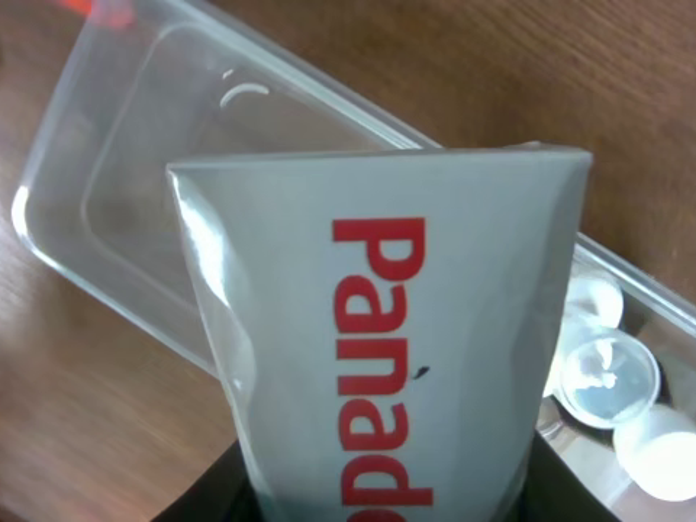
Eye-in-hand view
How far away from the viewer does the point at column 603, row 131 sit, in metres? 0.258 metres, roughly.
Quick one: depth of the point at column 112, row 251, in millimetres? Roughly 244 millimetres from the viewpoint.
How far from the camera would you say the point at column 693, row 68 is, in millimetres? Estimated at 245 millimetres.
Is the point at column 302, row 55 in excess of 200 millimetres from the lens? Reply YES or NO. YES.
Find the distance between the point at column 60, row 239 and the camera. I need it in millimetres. It's roughly 228 millimetres from the lens.
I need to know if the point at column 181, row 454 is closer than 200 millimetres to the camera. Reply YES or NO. NO.
